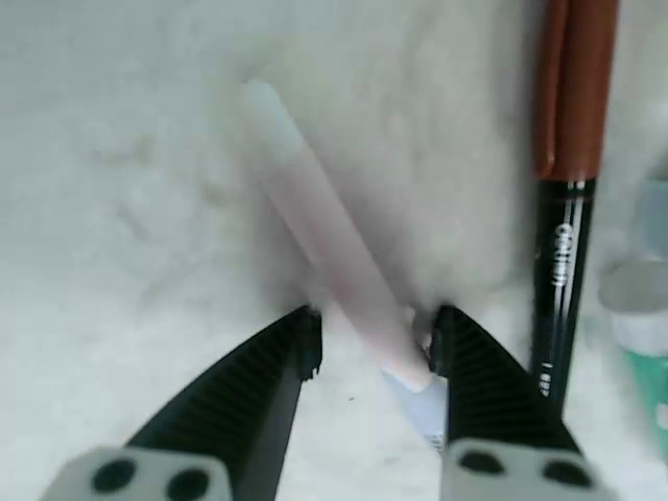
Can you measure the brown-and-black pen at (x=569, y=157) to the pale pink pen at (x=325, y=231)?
I'd say 6.5 centimetres.

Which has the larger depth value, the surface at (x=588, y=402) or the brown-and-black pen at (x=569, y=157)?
Probably the surface at (x=588, y=402).

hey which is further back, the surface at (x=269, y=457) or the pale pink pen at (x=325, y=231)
The more distant is the pale pink pen at (x=325, y=231).

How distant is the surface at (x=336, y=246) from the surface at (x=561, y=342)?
Just about 7.5 centimetres.

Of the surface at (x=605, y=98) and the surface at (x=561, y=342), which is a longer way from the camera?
the surface at (x=561, y=342)

